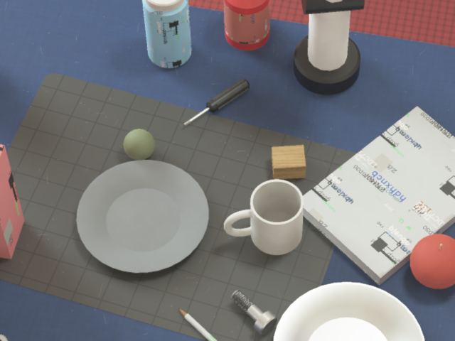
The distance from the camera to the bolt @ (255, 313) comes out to 1.83 m.
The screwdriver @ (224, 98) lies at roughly 2.02 m from the camera.
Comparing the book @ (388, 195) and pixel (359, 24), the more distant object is pixel (359, 24).
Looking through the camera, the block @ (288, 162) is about 1.95 m away.
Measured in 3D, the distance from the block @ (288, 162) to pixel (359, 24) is 1.28 m.
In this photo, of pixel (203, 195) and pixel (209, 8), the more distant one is pixel (209, 8).
